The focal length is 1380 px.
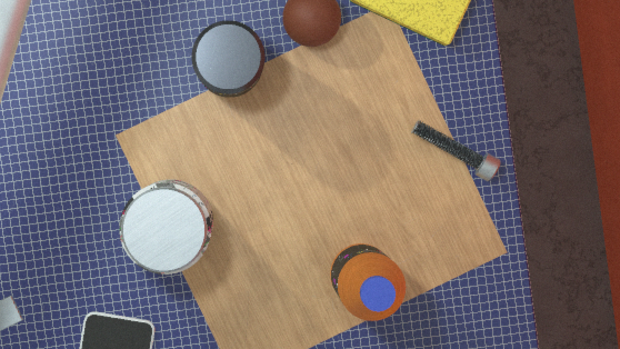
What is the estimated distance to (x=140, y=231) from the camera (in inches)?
48.48

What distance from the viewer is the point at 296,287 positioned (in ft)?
4.487

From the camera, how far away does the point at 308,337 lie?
1370 mm

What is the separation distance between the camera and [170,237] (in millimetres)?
1233

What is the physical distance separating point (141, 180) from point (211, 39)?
0.632 ft

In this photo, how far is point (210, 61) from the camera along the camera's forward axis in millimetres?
1236

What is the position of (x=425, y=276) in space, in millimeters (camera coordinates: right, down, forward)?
(115, 101, 1374)

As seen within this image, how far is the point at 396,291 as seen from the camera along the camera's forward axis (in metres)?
1.224

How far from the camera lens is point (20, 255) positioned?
4.441ft

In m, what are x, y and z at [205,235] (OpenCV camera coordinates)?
(-0.094, 0.054, 1.235)

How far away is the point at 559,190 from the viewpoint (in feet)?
6.738
